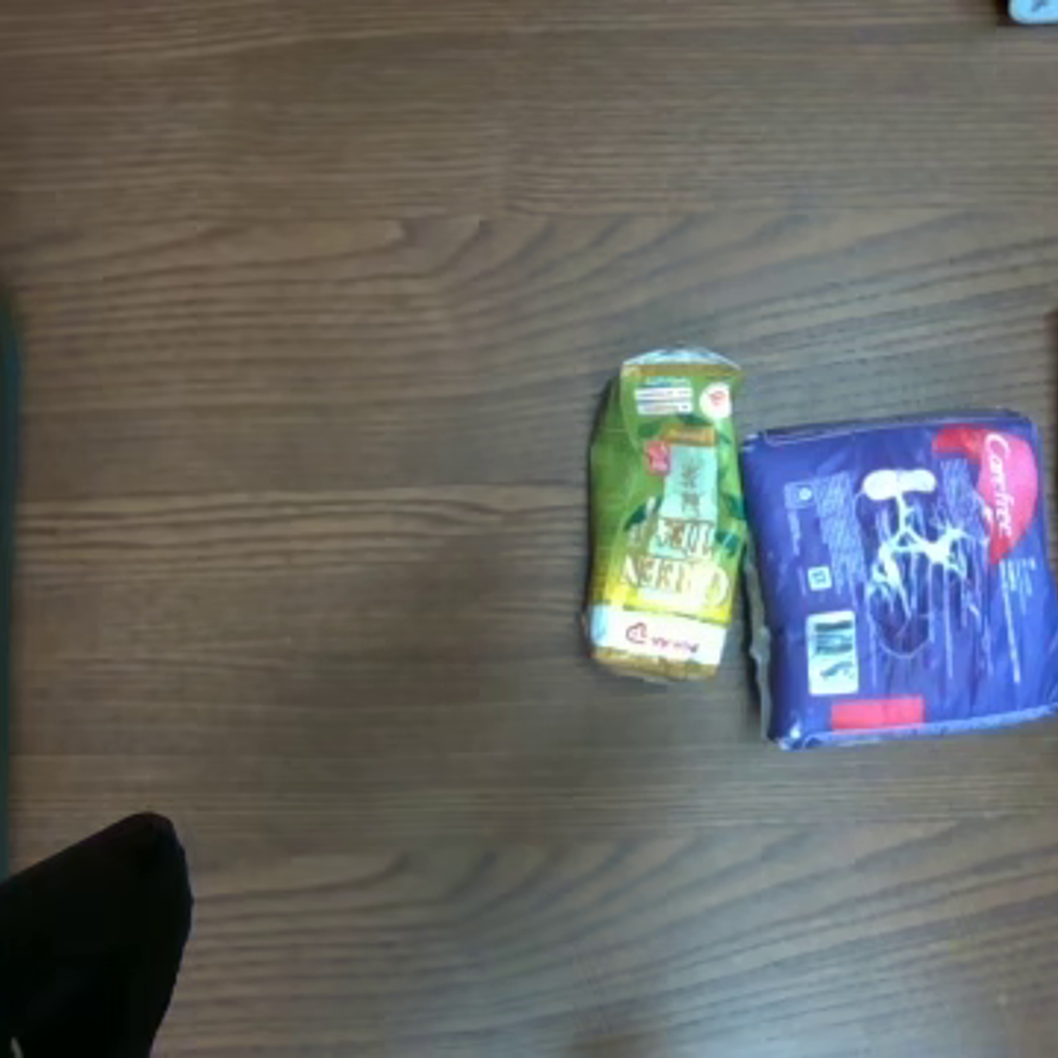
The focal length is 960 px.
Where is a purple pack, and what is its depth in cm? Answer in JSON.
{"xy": [906, 601], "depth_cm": 37.8}
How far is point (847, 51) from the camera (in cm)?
45.0
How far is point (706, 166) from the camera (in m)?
0.444
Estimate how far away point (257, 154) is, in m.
0.433
